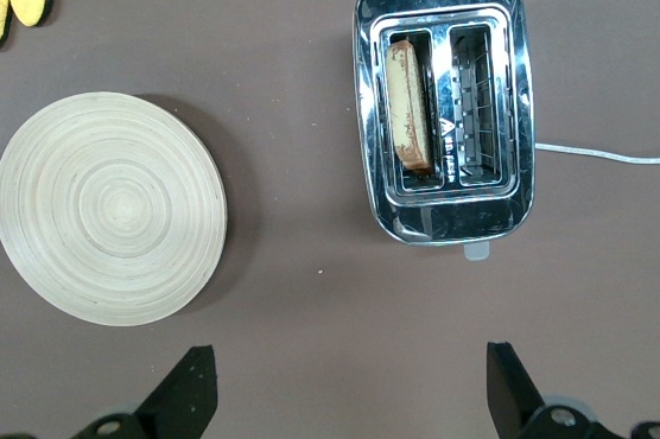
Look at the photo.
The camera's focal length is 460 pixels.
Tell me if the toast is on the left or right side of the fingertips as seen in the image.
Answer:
Right.
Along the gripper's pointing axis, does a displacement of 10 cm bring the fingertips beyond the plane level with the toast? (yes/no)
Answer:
No.
